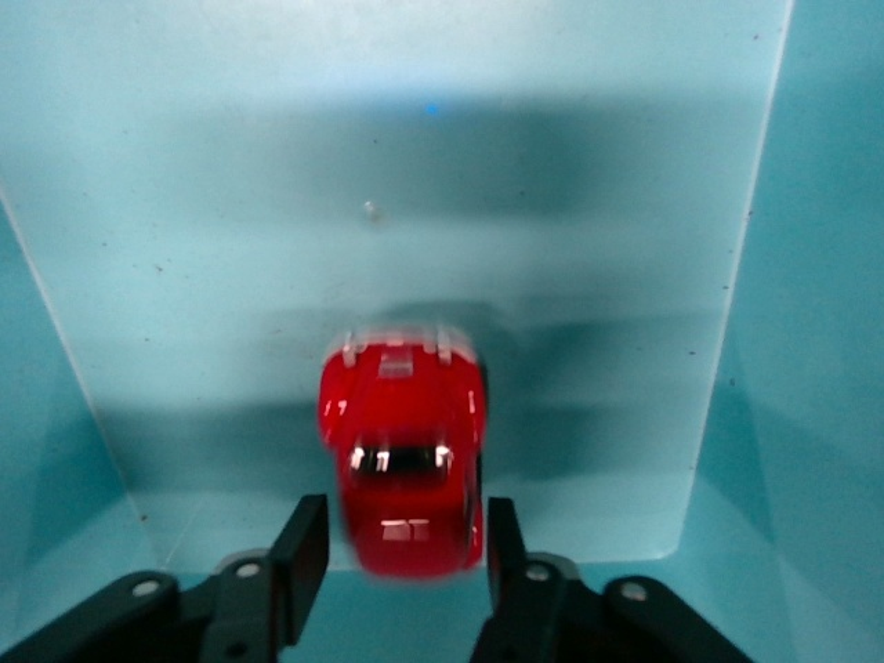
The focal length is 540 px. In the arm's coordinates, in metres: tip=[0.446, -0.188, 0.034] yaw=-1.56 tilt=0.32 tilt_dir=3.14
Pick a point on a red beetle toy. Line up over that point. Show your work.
Red beetle toy: at (404, 463)
Where the gripper would land: (409, 528)
Error right in the image ≈ 0.000 m
Error up in the image ≈ 0.034 m
Image right, in the arm's axes = (cos(yaw), sin(yaw)) = (cos(-1.56), sin(-1.56)) = (0.011, -1.000)
Image up, in the arm's axes = (-sin(yaw), cos(yaw)) = (1.000, 0.011)
Move = error right * image right + error up * image up = 0.000 * (0.011, -1.000) + 0.034 * (1.000, 0.011) = (0.034, 0.000) m
New position = tip + move = (0.446, -0.188) + (0.034, 0.000) = (0.480, -0.188) m
Length of the move = sqrt(0.034^2 + 0.000^2) = 0.034 m
Already lined up (within 0.02 m)? 0.034 >= 0.02, so no
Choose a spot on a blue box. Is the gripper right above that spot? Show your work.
Blue box: at (815, 347)
Where the gripper would land: (409, 528)
Error right in the image ≈ 0.106 m
Error up in the image ≈ 0.062 m
Image right, in the arm's axes = (cos(yaw), sin(yaw)) = (cos(-1.56), sin(-1.56)) = (0.011, -1.000)
Image up, in the arm's axes = (-sin(yaw), cos(yaw)) = (1.000, 0.011)
Move = error right * image right + error up * image up = 0.106 * (0.011, -1.000) + 0.062 * (1.000, 0.011) = (0.063, -0.105) m
New position = tip + move = (0.446, -0.188) + (0.063, -0.105) = (0.509, -0.293) m
Length of the move = sqrt(0.063^2 + (-0.105)^2) = 0.122 m
Lined up (within 0.02 m)? 0.122 >= 0.02, so no
